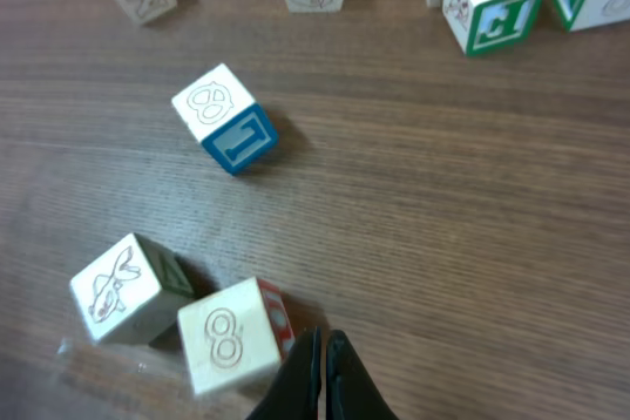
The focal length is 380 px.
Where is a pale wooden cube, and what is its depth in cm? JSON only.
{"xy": [131, 290], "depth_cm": 13.7}
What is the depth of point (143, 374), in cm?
15.5
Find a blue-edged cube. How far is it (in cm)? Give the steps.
Pixel: (217, 108)
Edges: (197, 81), (255, 158)
Size in pixels = sqrt((255 - 197)^2 + (158 - 81)^2) = 96 px
Actual size: about 4.2 cm
Depth = focal length * actual size / size in pixels = 380 * 4.2 / 96 = 16.6 cm
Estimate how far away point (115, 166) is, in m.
0.201
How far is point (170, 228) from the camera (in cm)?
17.9
